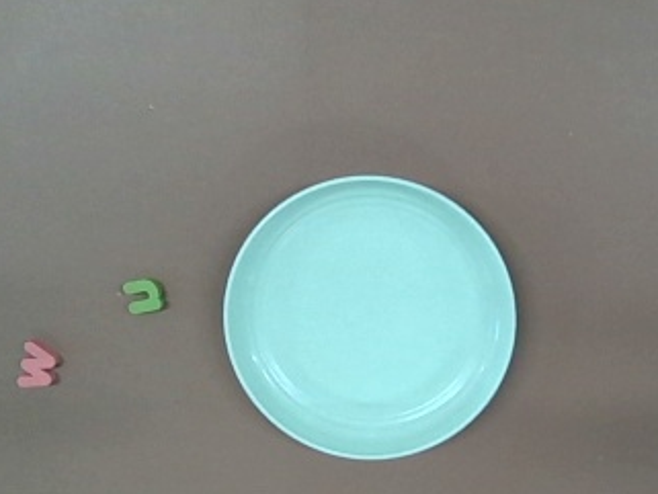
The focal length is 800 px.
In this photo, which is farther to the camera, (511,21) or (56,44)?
(56,44)

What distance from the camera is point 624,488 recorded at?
0.557 meters

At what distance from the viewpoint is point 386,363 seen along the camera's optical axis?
1.832ft

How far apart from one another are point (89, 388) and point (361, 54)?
31.0 cm

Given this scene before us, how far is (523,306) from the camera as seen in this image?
546 millimetres

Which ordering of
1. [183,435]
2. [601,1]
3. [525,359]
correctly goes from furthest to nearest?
[183,435] → [525,359] → [601,1]

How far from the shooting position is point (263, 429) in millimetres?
583

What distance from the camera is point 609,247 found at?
1.750 feet

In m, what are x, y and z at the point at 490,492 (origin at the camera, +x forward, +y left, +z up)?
(0.570, -0.120, -0.183)

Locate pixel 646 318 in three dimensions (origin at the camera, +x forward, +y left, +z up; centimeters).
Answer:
(53.7, -22.4, -5.0)

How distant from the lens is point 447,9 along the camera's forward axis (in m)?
0.524

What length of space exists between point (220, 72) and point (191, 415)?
245mm

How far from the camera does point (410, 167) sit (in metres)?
0.542

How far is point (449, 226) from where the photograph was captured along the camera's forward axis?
534mm

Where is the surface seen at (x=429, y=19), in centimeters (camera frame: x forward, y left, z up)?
(52.7, -6.7, 14.8)

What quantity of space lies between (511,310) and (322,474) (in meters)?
0.189

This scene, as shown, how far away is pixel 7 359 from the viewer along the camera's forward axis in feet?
1.963

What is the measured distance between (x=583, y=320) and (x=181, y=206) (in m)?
0.292

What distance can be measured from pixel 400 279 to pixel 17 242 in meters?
0.272

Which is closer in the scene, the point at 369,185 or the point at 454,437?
the point at 369,185

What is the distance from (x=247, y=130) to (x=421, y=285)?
159 mm

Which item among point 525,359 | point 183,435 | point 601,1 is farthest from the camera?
point 183,435

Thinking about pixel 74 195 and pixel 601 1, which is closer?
pixel 601 1
